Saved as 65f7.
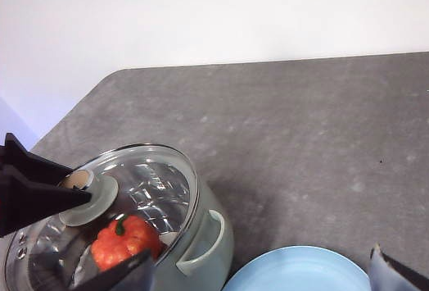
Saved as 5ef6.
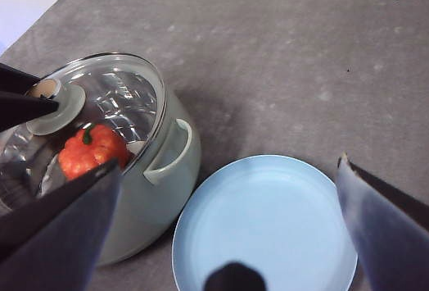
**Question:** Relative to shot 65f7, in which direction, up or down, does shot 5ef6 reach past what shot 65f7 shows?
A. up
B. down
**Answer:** B. down

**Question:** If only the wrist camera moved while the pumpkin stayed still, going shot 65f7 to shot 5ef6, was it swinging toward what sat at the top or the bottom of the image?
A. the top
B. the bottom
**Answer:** B. the bottom

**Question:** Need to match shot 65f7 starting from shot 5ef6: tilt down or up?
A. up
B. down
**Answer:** A. up

